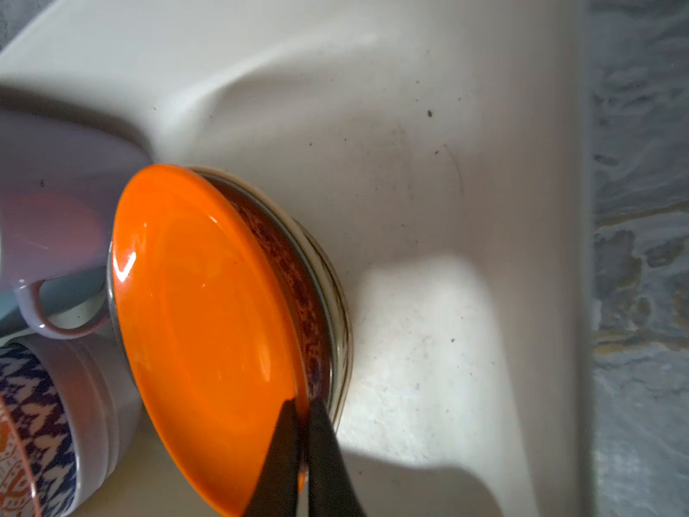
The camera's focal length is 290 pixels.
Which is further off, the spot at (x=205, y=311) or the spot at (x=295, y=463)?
The spot at (x=205, y=311).
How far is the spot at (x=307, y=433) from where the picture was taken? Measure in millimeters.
81 millimeters.
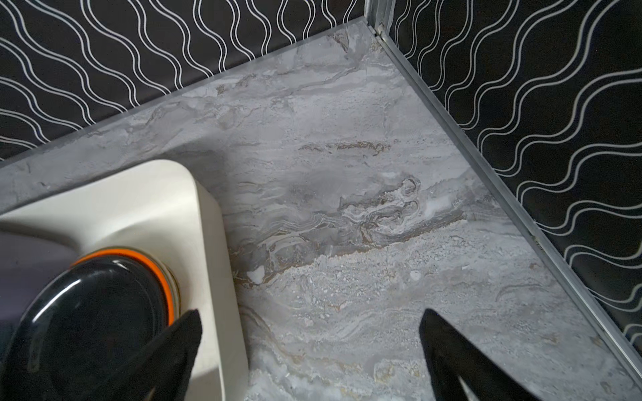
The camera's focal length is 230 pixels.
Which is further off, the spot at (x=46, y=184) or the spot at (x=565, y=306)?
The spot at (x=46, y=184).
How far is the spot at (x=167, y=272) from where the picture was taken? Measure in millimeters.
243 millimeters.
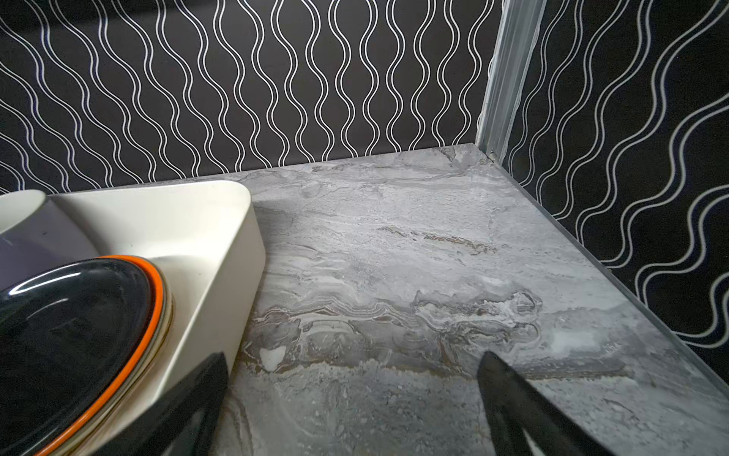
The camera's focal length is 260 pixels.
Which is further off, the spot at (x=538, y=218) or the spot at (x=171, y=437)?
The spot at (x=538, y=218).
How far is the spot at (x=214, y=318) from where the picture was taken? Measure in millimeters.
161 millimeters.
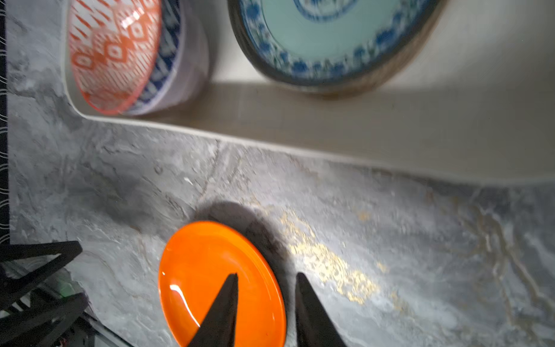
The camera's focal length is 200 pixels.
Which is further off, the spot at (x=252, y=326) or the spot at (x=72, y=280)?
The spot at (x=72, y=280).
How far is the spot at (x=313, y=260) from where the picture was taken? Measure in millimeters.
187 millimeters.
